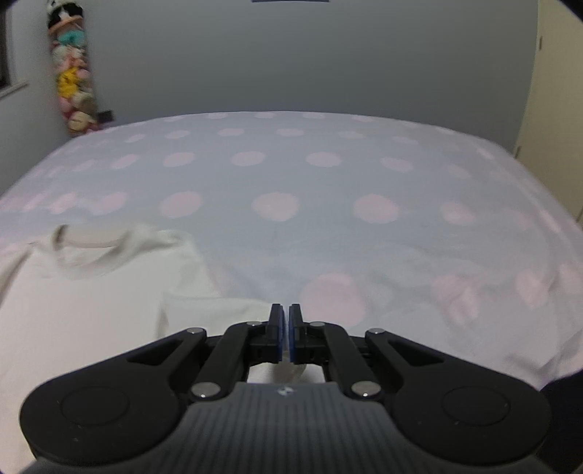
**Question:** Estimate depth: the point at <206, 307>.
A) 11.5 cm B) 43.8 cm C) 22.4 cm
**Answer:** C

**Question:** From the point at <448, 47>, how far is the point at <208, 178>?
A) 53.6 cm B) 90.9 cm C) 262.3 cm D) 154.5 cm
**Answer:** D

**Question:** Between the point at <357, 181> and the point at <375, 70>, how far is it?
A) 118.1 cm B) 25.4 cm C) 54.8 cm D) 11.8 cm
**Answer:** A

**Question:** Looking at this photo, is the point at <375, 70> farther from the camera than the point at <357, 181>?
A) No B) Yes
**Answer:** B

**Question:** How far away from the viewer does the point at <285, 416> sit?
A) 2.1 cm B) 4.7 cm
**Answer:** B

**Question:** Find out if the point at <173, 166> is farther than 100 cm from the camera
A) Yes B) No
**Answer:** B

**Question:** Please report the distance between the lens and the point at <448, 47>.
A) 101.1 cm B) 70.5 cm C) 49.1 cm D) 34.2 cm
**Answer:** A

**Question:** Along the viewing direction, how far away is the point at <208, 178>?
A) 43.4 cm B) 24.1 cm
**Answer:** A

